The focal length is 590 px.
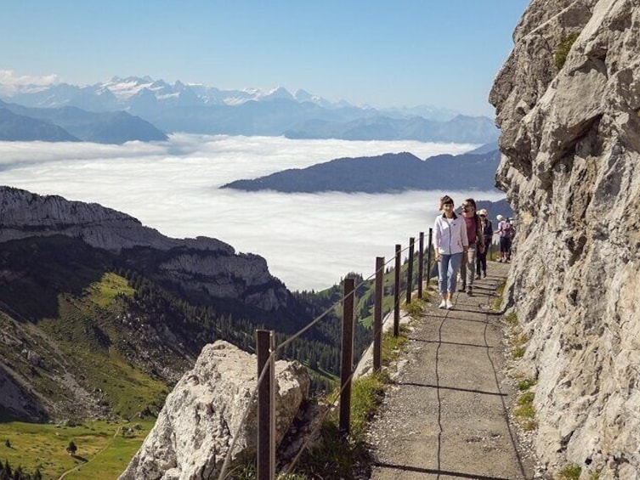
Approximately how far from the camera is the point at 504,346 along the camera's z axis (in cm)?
2075

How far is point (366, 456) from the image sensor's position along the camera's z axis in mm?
13100

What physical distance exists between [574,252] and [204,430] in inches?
379

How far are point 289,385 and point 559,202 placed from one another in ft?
29.6

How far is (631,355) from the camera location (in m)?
9.49

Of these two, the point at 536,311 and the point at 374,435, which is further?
the point at 536,311

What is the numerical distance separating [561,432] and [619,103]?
257 inches

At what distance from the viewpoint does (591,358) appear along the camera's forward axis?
11.9 metres

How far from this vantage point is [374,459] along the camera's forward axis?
1305 centimetres

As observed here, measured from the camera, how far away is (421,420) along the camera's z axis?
14.9 m

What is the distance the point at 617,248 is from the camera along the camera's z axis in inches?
448

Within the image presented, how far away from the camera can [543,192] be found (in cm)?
2039

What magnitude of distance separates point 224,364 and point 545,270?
10.7 m

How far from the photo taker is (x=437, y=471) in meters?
12.3

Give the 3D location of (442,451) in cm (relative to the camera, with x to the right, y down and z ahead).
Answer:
(271, 469, 1317)

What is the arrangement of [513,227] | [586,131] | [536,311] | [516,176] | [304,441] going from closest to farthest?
[304,441] → [586,131] → [536,311] → [516,176] → [513,227]

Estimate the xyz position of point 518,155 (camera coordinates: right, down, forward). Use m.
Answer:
(8.32, -3.53, 25.05)

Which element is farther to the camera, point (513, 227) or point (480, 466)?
point (513, 227)

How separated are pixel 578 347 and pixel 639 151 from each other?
4.25 metres

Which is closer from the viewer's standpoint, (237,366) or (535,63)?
(237,366)

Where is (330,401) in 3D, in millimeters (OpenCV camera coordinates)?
(270, 4312, 15785)

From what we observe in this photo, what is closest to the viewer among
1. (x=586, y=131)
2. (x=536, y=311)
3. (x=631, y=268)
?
(x=631, y=268)

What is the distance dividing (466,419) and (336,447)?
379 cm
